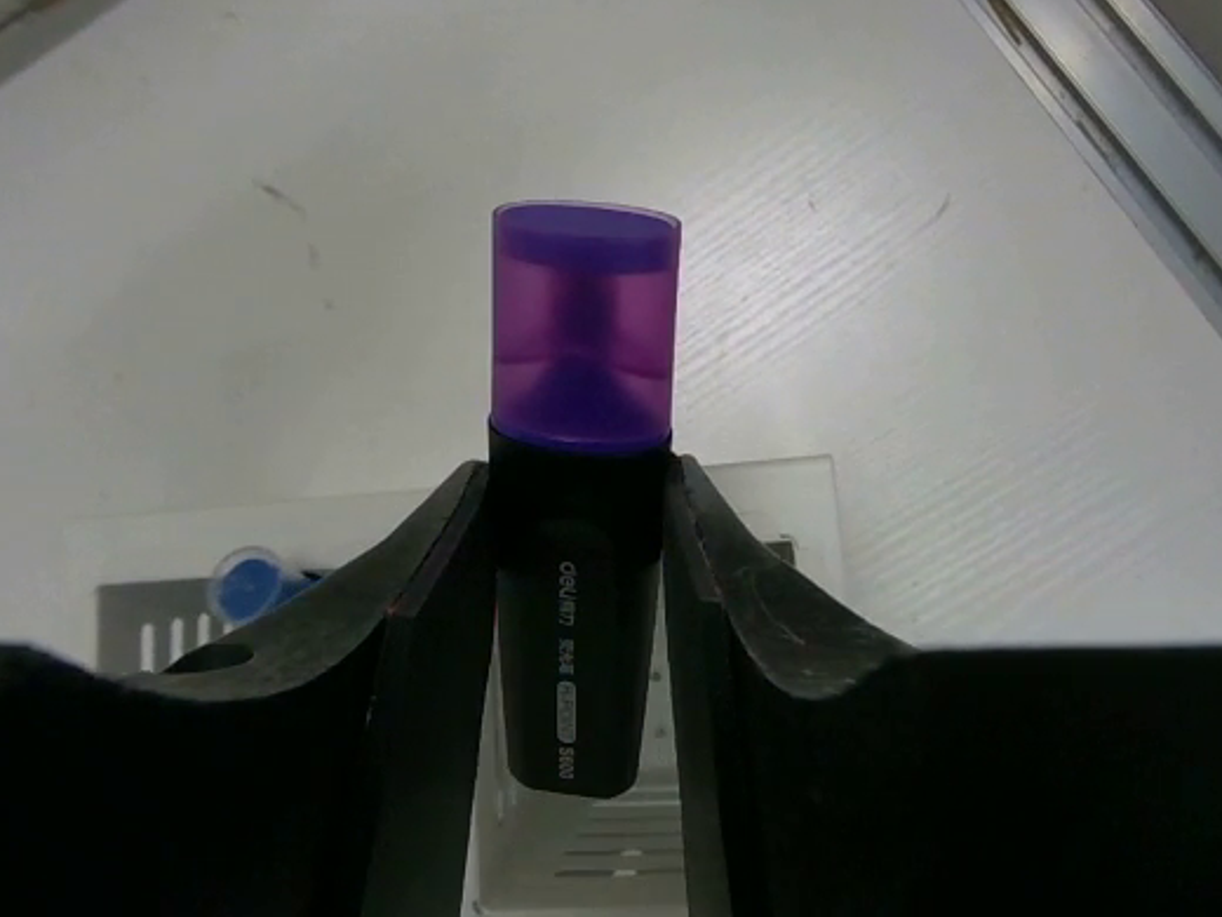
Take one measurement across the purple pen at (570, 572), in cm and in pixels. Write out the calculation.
Real size ≈ 9.4 cm
Opposite edges: (560, 792), (588, 205)
Size in the image = √((588 − 560)² + (792 − 205)²) = 588 px
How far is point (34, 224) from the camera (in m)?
0.387
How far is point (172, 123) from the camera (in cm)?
38.3
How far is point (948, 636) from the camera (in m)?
0.311
